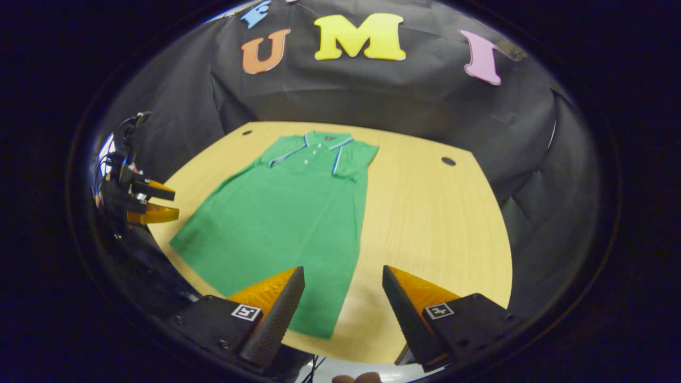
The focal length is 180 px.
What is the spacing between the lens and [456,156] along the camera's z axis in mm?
501

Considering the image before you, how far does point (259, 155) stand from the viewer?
1.675ft

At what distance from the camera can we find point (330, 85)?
540 millimetres

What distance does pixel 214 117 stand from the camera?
0.620 m

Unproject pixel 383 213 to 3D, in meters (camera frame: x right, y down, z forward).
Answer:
(0.082, 0.038, 0.318)

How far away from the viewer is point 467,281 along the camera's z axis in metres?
0.190

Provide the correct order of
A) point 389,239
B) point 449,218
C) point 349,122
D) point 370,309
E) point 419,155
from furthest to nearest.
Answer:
point 349,122, point 419,155, point 449,218, point 389,239, point 370,309

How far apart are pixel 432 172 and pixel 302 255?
1.314 ft

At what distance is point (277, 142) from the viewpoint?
561 millimetres

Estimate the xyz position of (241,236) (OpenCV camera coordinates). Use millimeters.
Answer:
(-189, 88, 276)

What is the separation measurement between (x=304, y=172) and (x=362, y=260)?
0.284 m

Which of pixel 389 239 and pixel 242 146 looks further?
pixel 242 146

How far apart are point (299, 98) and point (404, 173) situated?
58.3 centimetres

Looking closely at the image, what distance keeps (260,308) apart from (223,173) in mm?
520

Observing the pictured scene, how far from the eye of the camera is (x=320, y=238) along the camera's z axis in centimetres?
28.0

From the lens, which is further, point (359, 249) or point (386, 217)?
point (386, 217)

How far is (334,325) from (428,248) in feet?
0.672

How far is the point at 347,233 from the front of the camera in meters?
0.287

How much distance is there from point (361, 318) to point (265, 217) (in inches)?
10.50

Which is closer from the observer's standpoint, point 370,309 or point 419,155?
point 370,309

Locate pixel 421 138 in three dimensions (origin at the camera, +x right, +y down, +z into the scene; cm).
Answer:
(32.2, -26.2, 59.7)

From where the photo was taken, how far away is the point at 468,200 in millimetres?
334

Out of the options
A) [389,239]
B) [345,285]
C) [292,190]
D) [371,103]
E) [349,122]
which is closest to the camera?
[345,285]
